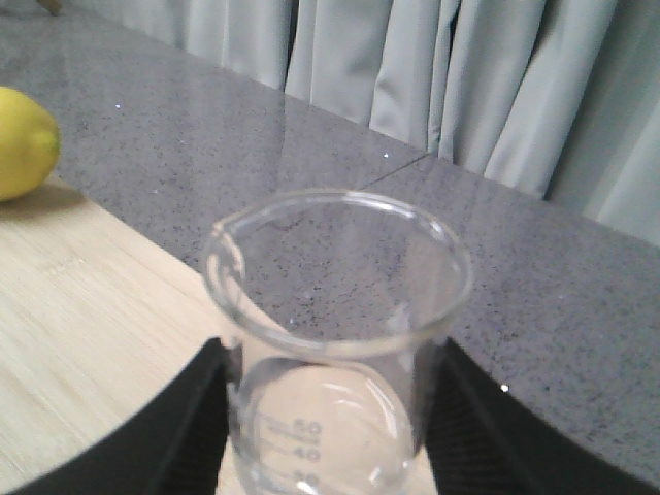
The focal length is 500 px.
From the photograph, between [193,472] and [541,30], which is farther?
[541,30]

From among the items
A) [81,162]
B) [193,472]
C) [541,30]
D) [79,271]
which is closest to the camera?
[193,472]

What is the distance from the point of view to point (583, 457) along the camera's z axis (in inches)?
2.74

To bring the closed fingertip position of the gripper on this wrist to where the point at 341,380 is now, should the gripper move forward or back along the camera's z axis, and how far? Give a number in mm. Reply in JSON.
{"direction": "back", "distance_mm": 29}

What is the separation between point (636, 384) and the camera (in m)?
0.279

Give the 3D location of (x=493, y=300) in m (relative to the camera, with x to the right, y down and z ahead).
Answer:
(0.102, 0.041, 0.324)

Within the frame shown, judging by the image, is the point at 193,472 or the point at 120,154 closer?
the point at 193,472

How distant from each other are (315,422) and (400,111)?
1.575 feet

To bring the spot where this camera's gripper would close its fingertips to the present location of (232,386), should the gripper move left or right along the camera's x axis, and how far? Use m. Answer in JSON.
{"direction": "left", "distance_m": 0.022}

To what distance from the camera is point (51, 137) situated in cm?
27.6

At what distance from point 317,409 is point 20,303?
0.652 ft

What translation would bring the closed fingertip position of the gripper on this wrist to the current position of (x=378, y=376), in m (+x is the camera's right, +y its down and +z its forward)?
(0.007, -0.008, -0.030)

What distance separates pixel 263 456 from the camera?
0.271ft

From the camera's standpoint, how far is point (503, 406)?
0.083 meters

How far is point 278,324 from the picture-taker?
0.137 metres

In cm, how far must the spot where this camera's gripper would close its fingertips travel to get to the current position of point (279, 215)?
4.9

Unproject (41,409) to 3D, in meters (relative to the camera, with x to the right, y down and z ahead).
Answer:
(-0.108, 0.064, 0.187)

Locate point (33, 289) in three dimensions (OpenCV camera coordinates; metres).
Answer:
(-0.141, 0.025, 0.238)

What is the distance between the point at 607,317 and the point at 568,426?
11.4 cm

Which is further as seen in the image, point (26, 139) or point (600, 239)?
point (600, 239)

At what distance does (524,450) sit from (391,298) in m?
0.076

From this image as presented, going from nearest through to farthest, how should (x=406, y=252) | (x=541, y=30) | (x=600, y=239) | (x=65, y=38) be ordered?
(x=406, y=252), (x=600, y=239), (x=541, y=30), (x=65, y=38)

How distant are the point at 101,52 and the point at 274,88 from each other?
0.709ft

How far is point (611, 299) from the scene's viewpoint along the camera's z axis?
0.348m

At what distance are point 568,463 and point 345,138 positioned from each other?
1.557ft

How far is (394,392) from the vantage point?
0.088 meters

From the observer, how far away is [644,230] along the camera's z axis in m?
0.437
